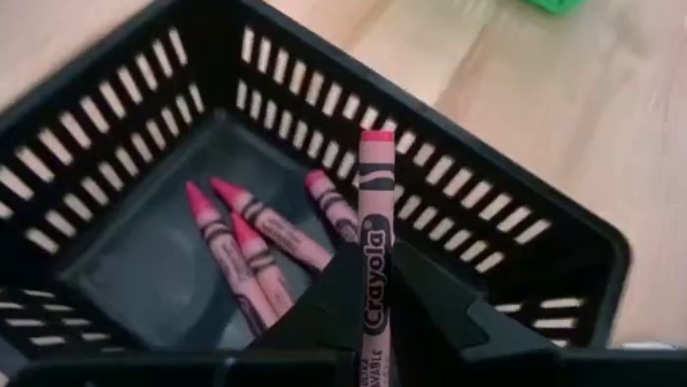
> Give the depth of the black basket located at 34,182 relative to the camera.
11.6 centimetres.
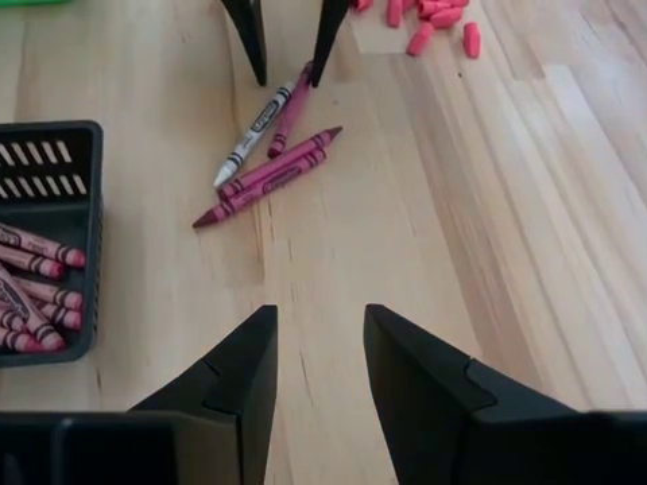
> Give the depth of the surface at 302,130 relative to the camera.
28.2 centimetres.
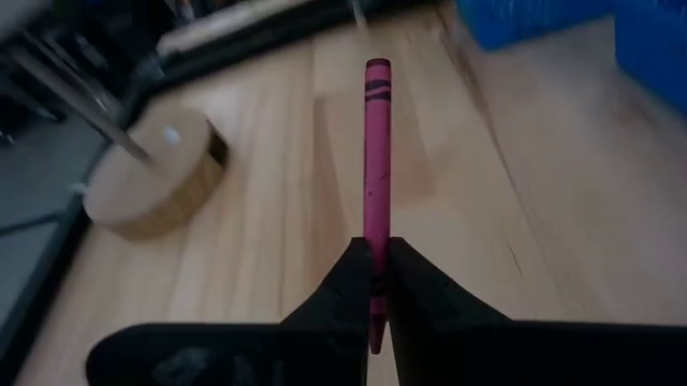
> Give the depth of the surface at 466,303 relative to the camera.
6.5 centimetres.
